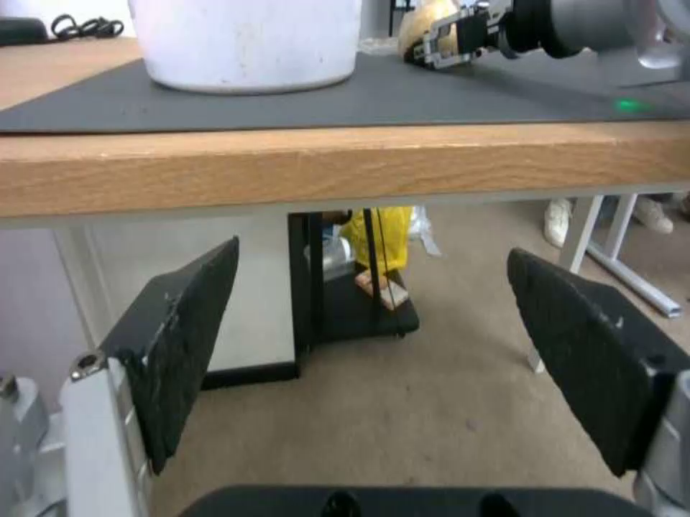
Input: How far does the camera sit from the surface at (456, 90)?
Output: around 31.5 cm
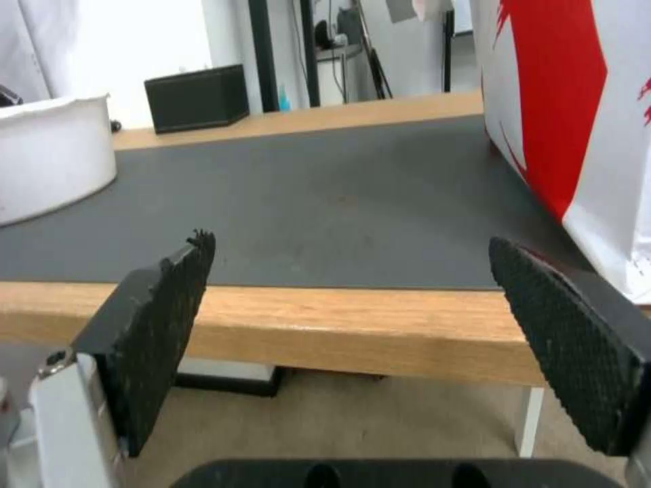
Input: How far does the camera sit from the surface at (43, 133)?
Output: around 38.2 cm
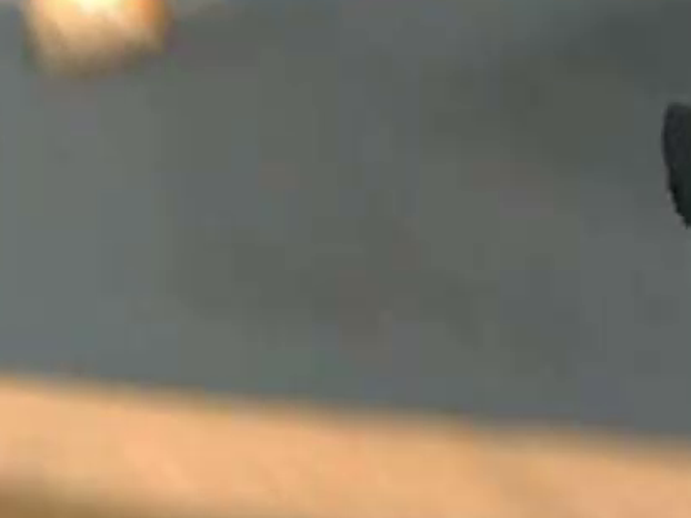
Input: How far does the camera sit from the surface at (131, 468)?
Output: around 22.0 cm
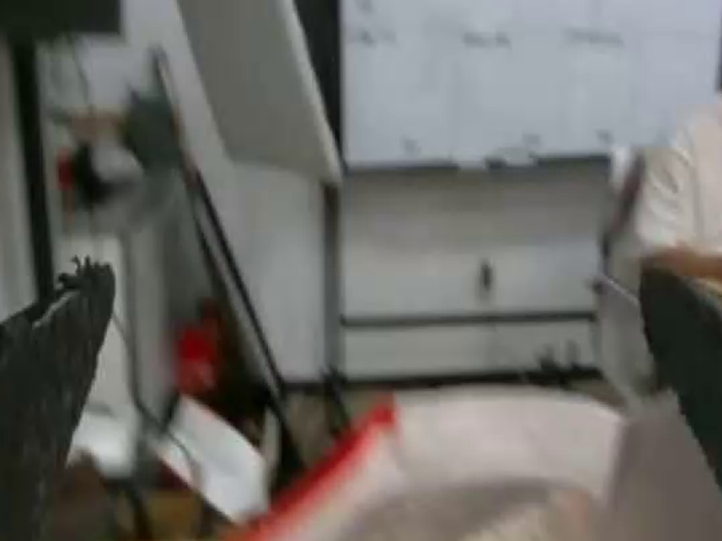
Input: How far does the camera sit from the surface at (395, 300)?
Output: around 310.1 cm
